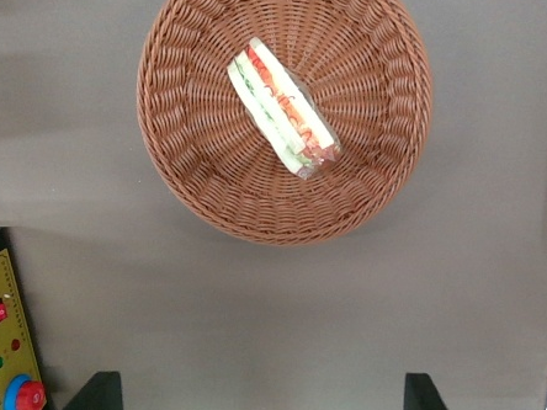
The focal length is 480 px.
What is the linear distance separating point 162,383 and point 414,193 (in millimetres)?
425

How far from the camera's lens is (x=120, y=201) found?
580 millimetres

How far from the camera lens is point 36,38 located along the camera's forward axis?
53.0 cm

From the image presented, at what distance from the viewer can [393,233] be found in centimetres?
57.0

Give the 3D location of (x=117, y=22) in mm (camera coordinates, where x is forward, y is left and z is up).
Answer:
(519, 162, 190)

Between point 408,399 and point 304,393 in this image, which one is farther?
point 304,393

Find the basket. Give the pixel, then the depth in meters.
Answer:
(190, 170), 0.528 meters

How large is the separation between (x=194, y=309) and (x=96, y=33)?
34.1 cm

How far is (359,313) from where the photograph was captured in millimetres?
606

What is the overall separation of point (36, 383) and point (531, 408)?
67.1 centimetres

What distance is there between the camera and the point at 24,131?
56.1 centimetres

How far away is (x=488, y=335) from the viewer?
1.984ft

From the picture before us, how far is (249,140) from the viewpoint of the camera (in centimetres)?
53.2

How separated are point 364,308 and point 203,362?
0.750 feet

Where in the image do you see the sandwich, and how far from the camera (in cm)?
[283,108], 44.0 cm

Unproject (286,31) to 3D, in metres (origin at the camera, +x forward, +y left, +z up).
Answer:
(0.496, -0.014, 0.177)

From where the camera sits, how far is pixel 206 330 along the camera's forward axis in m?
0.627

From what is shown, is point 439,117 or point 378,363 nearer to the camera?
point 439,117

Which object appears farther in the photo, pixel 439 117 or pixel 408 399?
pixel 439 117
